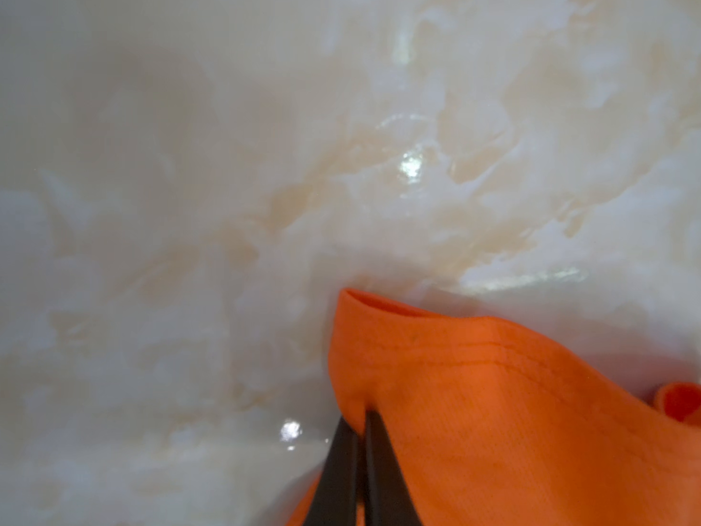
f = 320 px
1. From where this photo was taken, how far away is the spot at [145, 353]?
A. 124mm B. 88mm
B
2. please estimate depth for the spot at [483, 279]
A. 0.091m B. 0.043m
A
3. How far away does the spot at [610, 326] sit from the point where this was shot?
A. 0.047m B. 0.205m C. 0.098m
C
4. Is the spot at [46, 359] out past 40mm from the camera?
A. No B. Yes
B
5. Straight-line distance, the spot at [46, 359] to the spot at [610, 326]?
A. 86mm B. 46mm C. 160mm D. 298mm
C
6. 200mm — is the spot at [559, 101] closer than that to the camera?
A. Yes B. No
A
